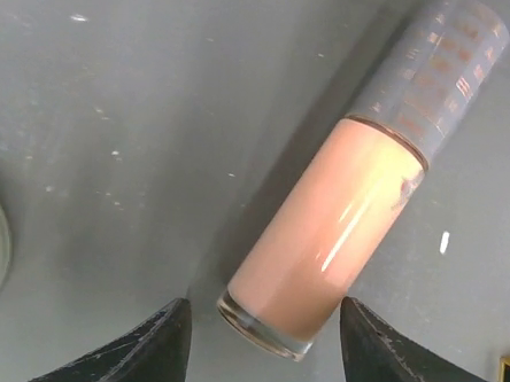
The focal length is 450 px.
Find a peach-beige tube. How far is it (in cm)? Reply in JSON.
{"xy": [290, 283], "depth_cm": 12.6}
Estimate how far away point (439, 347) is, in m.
0.173
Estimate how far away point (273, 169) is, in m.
0.151
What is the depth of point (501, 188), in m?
0.168
